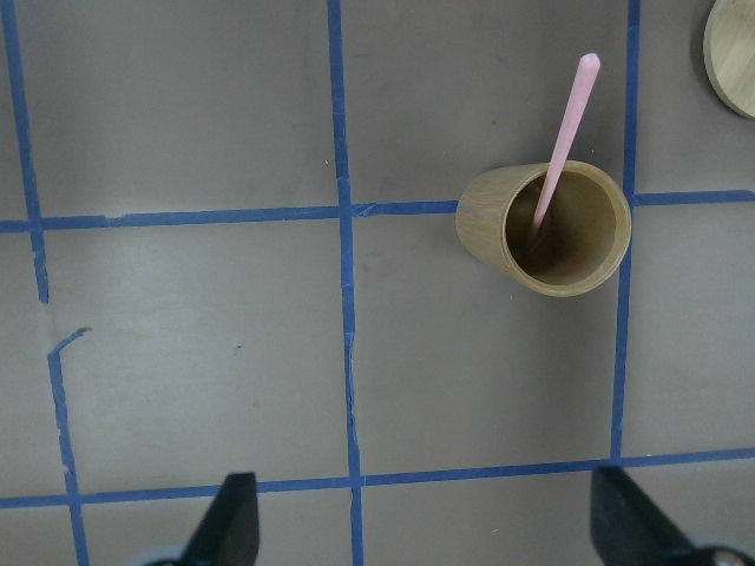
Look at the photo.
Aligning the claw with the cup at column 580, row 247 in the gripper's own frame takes 128 millimetres right and 58 millimetres up.
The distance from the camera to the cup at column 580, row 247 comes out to 384 millimetres.
